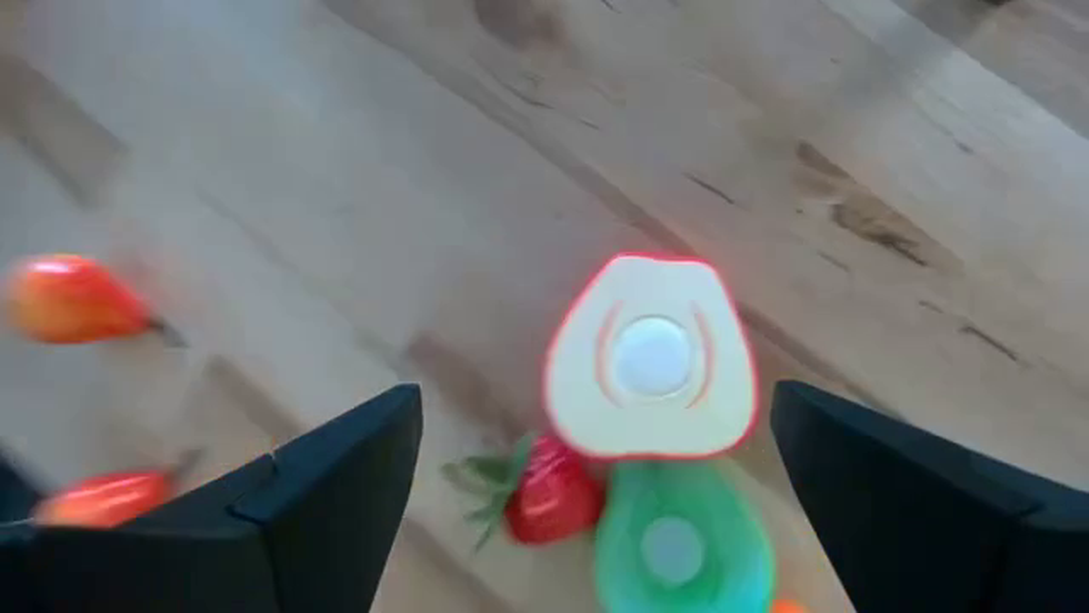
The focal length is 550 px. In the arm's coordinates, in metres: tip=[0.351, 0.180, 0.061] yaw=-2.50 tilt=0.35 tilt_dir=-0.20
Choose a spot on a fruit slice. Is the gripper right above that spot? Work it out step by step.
Fruit slice: pixel (649, 368)
Going straight down, the gripper lands at: (628, 364)
Error right in the image ≈ 0.005 m
Error up in the image ≈ -0.001 m
Image right, in the arm's axes = (cos(yaw), sin(yaw)) = (cos(-2.50), sin(-2.50)) = (-0.801, -0.598)
Image up, in the arm's axes = (-sin(yaw), cos(yaw)) = (0.598, -0.801)
Move = error right × image right + error up × image up = 0.005 × (-0.801, -0.598) + (-0.001) × (0.598, -0.801) = (-0.005, -0.002) m
New position = tip + move = (0.351, 0.180) + (-0.005, -0.002) = (0.346, 0.178) m
Distance to move = √((-0.005)² + (-0.002)²) = 0.005 m
Lined up (within 0.02 m)? 0.005 < 0.02, so yes
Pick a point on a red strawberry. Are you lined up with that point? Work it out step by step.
Red strawberry: pixel (538, 486)
Going straight down, the gripper lands at: (628, 364)
Error right in the image ≈ -0.025 m
Error up in the image ≈ -0.037 m
Image right, in the arm's axes = (cos(yaw), sin(yaw)) = (cos(-2.50), sin(-2.50)) = (-0.801, -0.598)
Image up, in the arm's axes = (-sin(yaw), cos(yaw)) = (0.598, -0.801)
Move = error right × image right + error up × image up = -0.025 × (-0.801, -0.598) + (-0.037) × (0.598, -0.801) = (-0.002, 0.045) m
New position = tip + move = (0.351, 0.180) + (-0.002, 0.045) = (0.349, 0.225) m
Distance to move = √((-0.002)² + 0.045²) = 0.045 m
Lined up (within 0.02 m)? 0.045 ≥ 0.02, so no
